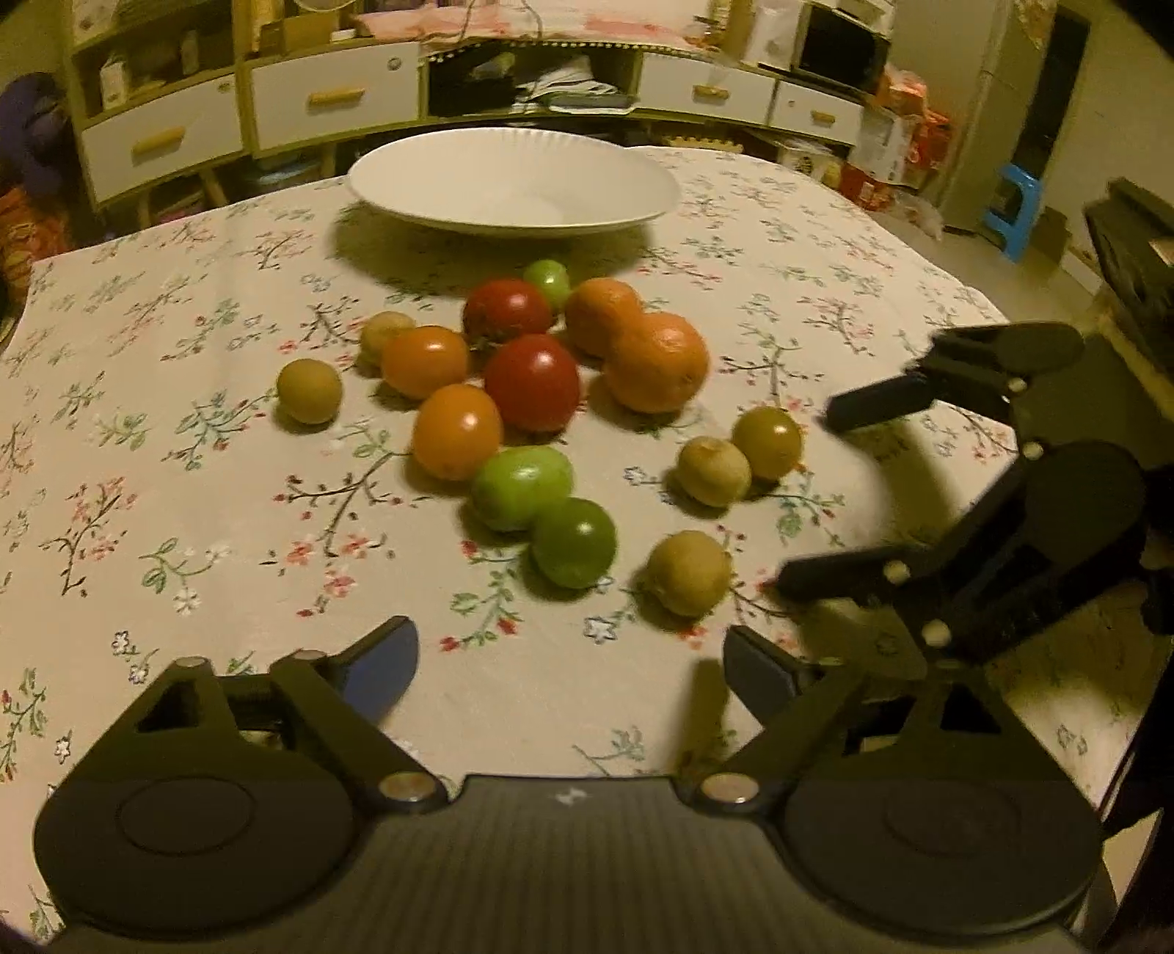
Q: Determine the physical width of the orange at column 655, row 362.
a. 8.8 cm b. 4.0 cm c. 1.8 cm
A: b
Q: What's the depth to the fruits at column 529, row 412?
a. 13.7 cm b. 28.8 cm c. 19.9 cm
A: c
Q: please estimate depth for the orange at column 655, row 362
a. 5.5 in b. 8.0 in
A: b
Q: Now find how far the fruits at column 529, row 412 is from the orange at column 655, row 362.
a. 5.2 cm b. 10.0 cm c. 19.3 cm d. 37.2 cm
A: a
